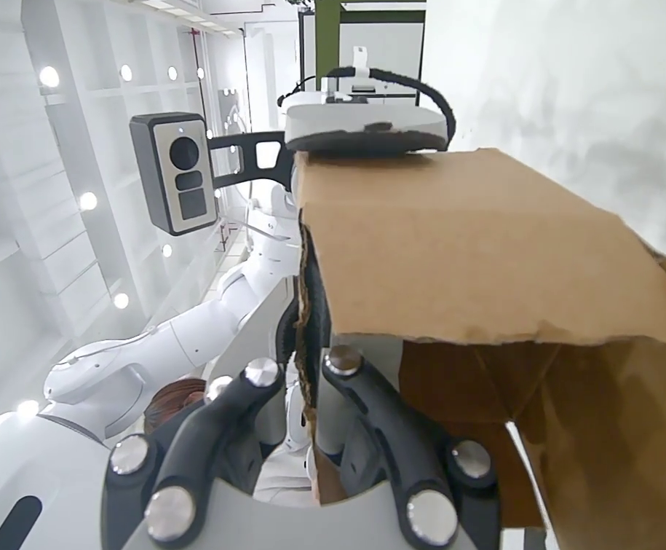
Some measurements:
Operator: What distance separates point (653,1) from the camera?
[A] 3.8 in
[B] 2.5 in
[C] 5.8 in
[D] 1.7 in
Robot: [C] 5.8 in
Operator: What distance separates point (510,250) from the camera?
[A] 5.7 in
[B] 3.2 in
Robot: [B] 3.2 in
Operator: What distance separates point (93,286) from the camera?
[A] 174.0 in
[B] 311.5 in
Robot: [A] 174.0 in
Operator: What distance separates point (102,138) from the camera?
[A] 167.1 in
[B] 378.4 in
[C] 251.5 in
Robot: [A] 167.1 in
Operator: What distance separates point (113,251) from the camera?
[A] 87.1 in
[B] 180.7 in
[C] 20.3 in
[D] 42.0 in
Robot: [B] 180.7 in
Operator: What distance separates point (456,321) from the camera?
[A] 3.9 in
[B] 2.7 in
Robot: [B] 2.7 in
